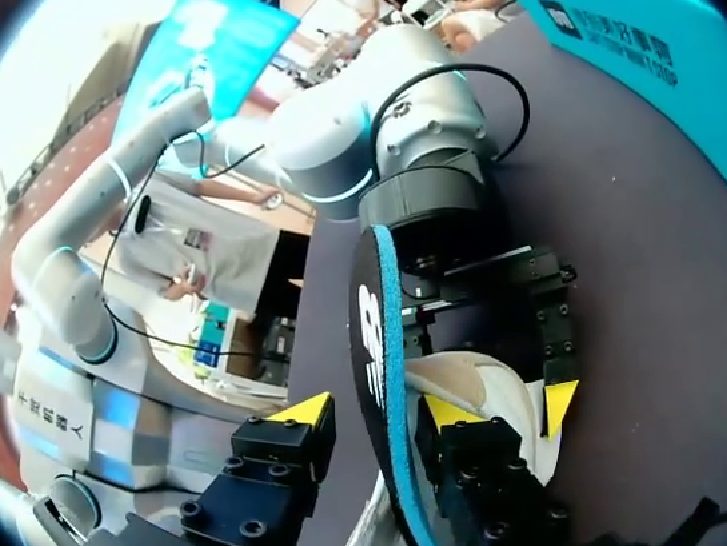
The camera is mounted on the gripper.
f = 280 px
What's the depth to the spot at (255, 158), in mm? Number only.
363

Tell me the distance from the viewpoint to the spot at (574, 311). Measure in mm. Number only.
155

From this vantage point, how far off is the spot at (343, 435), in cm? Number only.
30.0

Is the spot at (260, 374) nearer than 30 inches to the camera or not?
No.

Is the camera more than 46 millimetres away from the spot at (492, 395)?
Yes.

